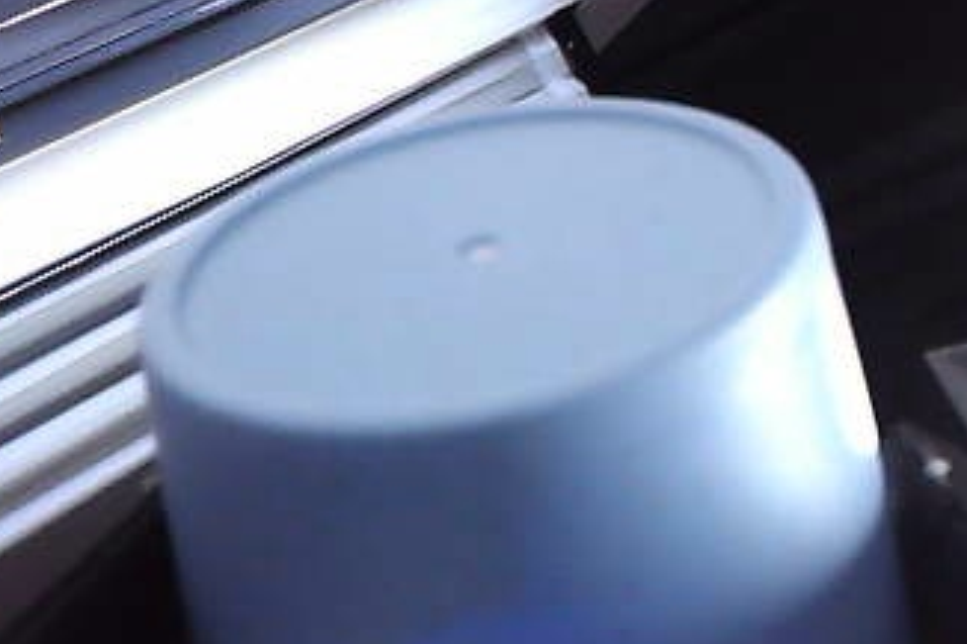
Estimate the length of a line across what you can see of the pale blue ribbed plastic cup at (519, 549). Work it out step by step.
Physical size ≈ 5.6 cm
Edge pixels: (190, 609), (882, 485)
Apparent size = sqrt((882 - 190)^2 + (609 - 485)^2) = 703 px
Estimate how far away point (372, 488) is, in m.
0.093
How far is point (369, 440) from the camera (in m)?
0.092
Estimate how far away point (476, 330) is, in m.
0.099
